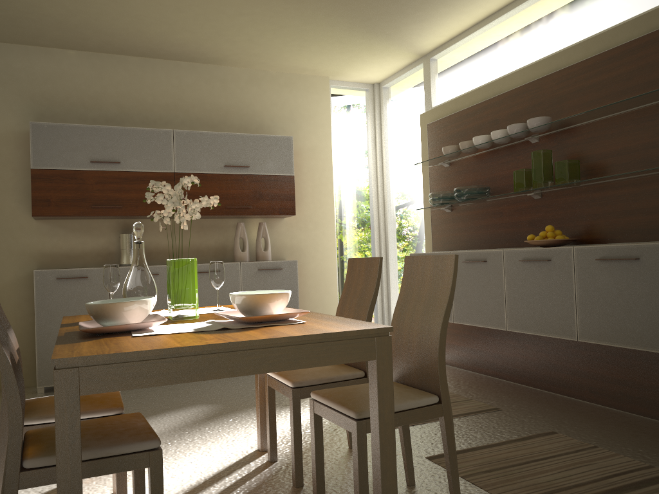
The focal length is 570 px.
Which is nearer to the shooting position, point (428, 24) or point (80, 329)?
point (80, 329)

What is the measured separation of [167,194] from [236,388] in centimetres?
265

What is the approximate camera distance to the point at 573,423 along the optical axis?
131 inches

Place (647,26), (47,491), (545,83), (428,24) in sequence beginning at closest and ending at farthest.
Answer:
(47,491), (647,26), (545,83), (428,24)

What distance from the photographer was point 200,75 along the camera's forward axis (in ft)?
18.5

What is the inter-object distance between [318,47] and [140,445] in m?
4.37

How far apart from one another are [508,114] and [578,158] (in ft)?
2.58

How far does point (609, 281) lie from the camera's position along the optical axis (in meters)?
3.20

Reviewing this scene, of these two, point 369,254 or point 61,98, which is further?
point 369,254

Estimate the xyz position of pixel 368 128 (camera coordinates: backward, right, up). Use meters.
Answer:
(-6.51, 0.44, 1.36)

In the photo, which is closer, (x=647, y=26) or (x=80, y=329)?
(x=80, y=329)

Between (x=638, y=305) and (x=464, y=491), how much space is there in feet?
4.67

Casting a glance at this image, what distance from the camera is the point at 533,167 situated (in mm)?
3888

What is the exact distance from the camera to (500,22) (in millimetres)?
4683

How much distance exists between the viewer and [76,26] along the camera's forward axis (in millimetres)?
4673

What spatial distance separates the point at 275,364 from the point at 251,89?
15.2 ft

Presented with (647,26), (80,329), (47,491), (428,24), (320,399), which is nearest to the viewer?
(80,329)

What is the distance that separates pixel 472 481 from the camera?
8.33 ft

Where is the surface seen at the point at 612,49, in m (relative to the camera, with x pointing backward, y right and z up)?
(-3.53, 1.76, 1.23)

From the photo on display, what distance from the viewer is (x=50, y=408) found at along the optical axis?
2206 mm

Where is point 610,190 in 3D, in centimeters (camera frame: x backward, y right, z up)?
(-358, 176, 36)

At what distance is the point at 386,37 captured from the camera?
5159 mm

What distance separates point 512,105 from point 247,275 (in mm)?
2769
